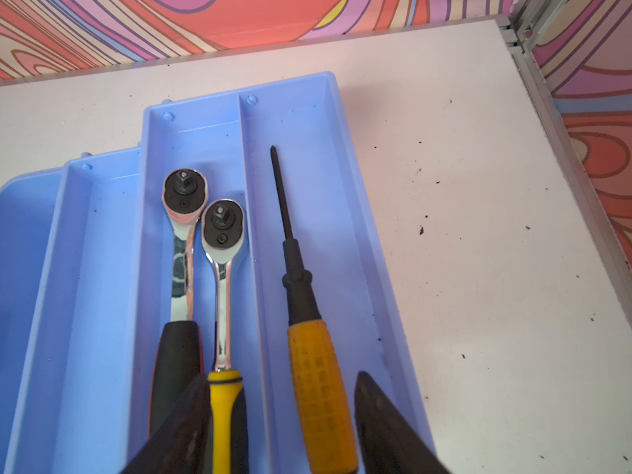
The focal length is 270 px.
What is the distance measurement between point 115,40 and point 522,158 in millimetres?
543

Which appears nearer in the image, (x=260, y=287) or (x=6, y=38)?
(x=260, y=287)

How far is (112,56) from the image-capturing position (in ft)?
1.217

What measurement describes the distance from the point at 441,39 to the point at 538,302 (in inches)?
12.05

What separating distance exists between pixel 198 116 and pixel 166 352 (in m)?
0.140

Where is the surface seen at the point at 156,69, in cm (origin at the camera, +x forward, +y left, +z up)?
(35.2, 23.1, 22.7)

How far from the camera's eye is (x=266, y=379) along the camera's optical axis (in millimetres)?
118

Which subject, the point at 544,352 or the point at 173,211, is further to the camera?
the point at 544,352

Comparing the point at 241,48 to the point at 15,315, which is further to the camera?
the point at 241,48

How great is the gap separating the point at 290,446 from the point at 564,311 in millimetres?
249

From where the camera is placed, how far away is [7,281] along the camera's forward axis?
0.196 meters

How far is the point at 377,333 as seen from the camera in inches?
5.42

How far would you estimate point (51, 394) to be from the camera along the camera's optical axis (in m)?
0.141

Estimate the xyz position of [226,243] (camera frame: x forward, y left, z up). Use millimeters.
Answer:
(136, 49, -3)

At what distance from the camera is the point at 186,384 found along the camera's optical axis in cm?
11.2

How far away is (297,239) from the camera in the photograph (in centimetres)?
15.0

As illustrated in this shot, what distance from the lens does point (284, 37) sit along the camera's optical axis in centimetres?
38.2

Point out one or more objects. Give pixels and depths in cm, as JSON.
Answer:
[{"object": "yellow-handled screwdriver", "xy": [318, 389], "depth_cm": 10.6}]
